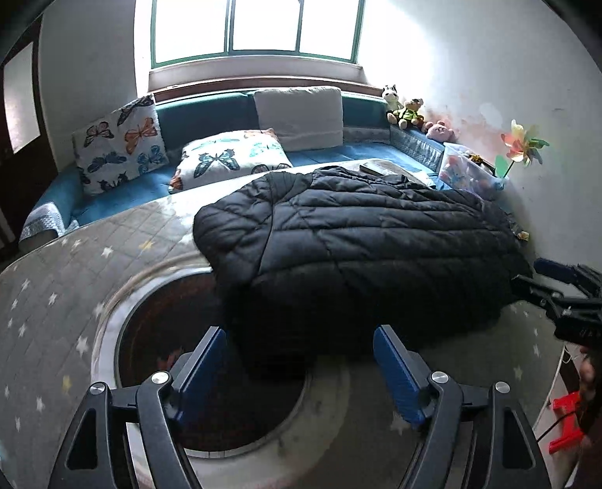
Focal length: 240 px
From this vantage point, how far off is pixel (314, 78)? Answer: Estimated at 169.8 cm.
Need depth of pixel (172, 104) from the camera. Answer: It's roughly 115.9 cm from the lens.
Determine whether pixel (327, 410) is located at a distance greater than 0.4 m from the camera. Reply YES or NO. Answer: NO
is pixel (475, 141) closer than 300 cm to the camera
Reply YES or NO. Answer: YES
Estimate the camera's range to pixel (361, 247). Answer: 22.0 cm or so.
